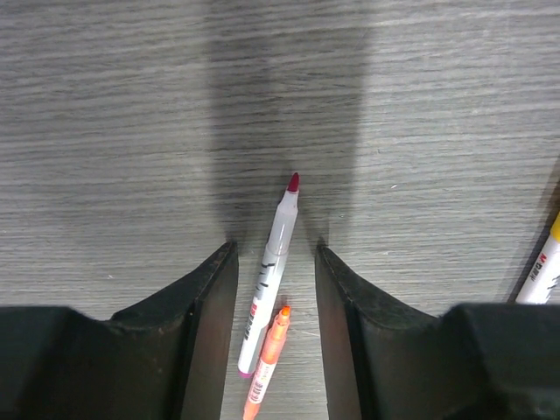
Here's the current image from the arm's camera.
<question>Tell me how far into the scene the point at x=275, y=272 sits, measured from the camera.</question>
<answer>5.8 inches.</answer>
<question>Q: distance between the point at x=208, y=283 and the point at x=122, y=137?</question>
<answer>2.4 inches.</answer>
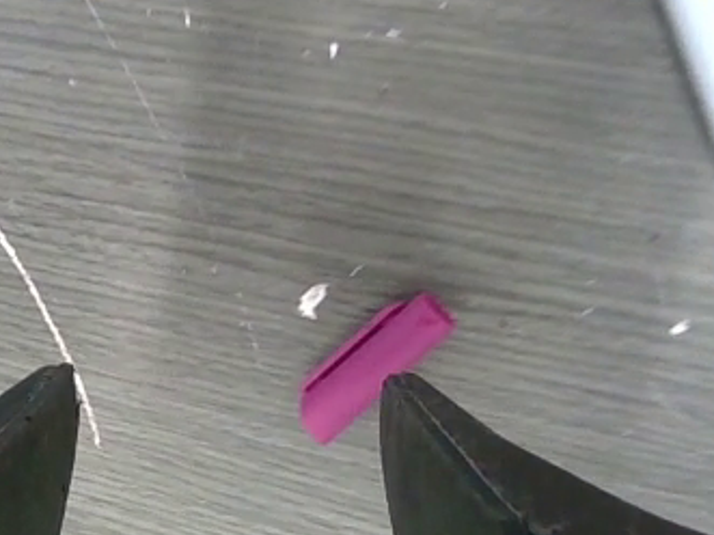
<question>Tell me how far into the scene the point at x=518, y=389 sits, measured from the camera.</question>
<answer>7.8 inches.</answer>
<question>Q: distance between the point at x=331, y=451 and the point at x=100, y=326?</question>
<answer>2.6 inches.</answer>
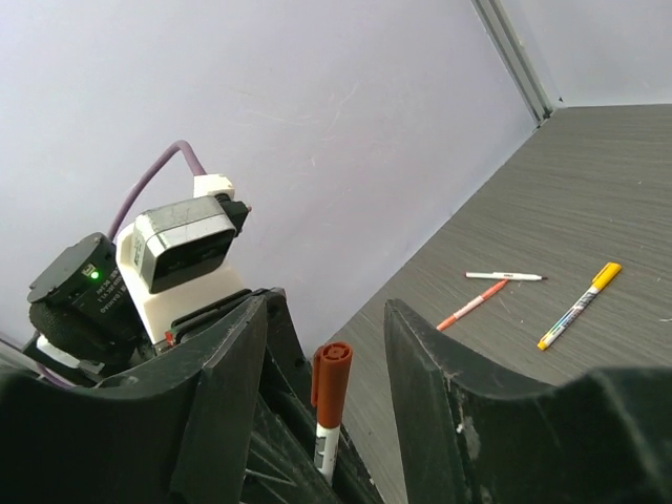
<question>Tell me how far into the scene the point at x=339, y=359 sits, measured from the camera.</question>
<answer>6.1 inches.</answer>
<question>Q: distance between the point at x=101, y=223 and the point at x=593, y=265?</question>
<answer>28.8 inches.</answer>
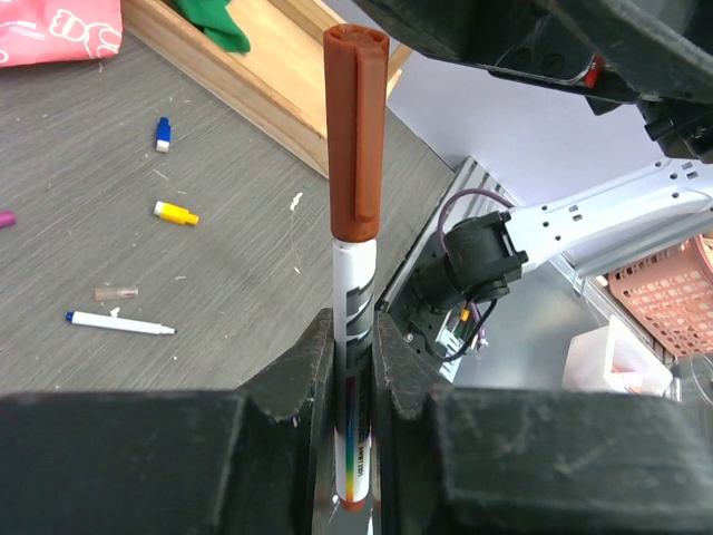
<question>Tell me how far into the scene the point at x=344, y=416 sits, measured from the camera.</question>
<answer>4.7 inches.</answer>
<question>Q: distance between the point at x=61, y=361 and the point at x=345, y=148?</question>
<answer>13.9 inches.</answer>
